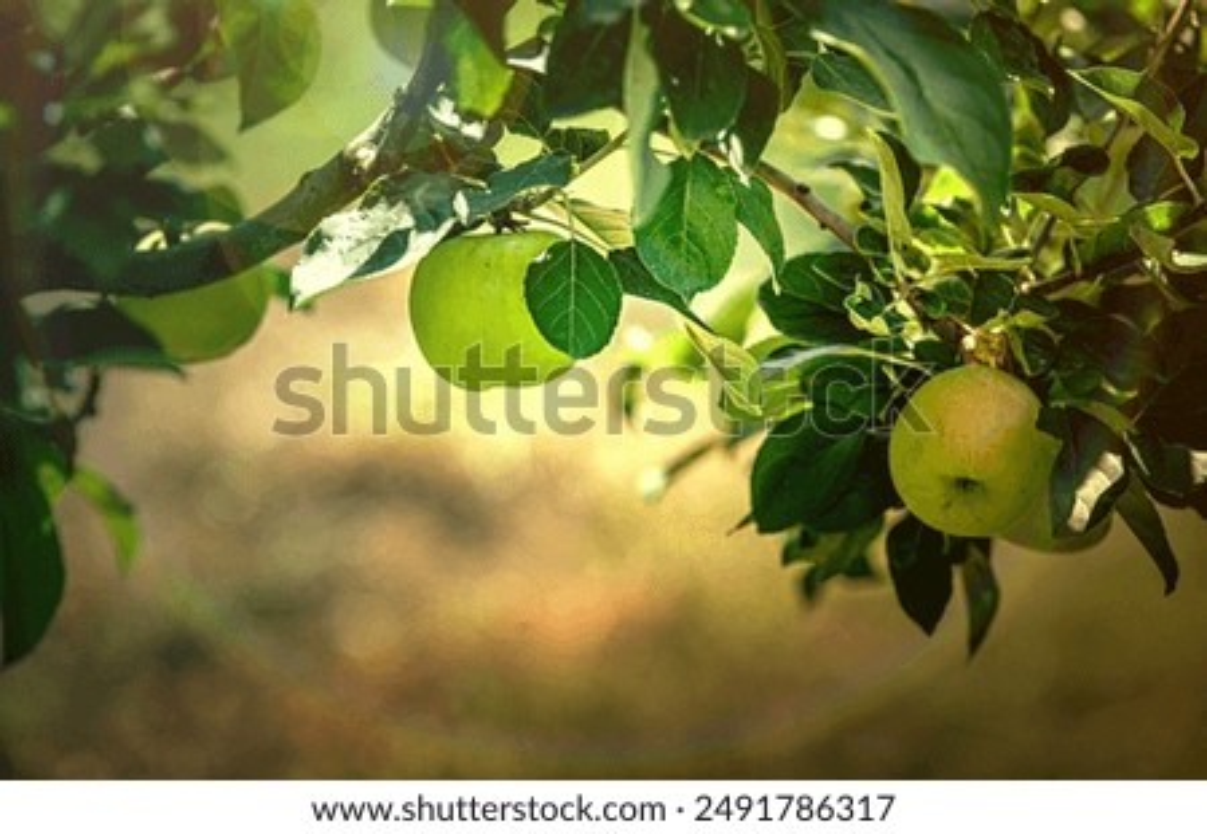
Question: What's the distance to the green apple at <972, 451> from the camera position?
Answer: 104.3 centimeters

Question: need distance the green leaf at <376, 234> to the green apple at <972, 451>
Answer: 29.7 centimeters

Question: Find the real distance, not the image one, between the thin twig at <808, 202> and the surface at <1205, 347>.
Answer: 18.4 centimeters

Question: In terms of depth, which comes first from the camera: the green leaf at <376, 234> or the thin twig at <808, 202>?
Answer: The green leaf

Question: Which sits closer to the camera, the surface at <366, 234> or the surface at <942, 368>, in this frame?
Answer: The surface at <366, 234>

